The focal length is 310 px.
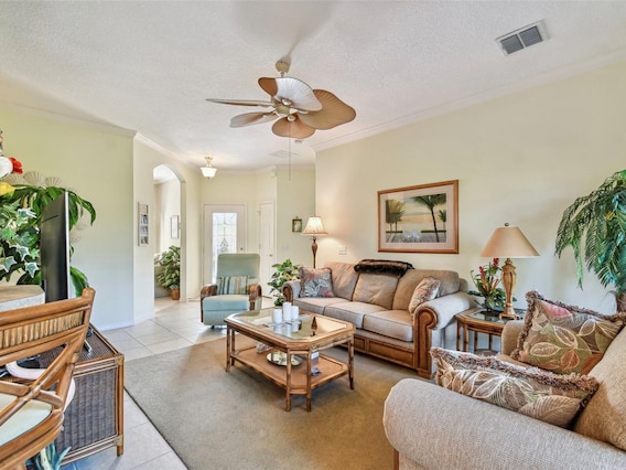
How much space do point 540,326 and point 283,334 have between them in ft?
5.82

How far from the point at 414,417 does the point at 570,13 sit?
2.72m

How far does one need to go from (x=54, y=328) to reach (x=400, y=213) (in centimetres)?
357

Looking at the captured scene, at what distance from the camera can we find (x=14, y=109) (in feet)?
12.1

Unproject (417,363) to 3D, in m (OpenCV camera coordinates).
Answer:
(0.97, 1.19, 2.80)

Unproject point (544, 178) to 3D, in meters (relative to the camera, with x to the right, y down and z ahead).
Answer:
(2.20, -0.54, 2.80)

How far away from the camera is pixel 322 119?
8.63 feet

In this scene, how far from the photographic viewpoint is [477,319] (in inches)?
104

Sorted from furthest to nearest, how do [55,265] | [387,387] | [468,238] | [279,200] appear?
[279,200], [468,238], [387,387], [55,265]

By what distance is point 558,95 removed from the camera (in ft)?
8.95

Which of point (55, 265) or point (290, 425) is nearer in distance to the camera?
point (55, 265)

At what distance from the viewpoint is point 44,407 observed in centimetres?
100

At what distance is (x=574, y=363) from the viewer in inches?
59.7

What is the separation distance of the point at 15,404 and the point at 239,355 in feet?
7.27

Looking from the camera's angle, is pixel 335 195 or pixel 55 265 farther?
pixel 335 195

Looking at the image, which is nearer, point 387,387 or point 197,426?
point 197,426

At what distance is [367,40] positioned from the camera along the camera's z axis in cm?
229

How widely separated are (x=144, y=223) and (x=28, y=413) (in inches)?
172

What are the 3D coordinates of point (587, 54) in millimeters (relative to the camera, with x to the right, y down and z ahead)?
(2291, -1498, 2438)

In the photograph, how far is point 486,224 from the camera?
3.17 metres

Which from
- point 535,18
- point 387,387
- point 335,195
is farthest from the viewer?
point 335,195

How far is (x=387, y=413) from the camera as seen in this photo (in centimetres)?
113

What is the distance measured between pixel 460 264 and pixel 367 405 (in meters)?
1.90
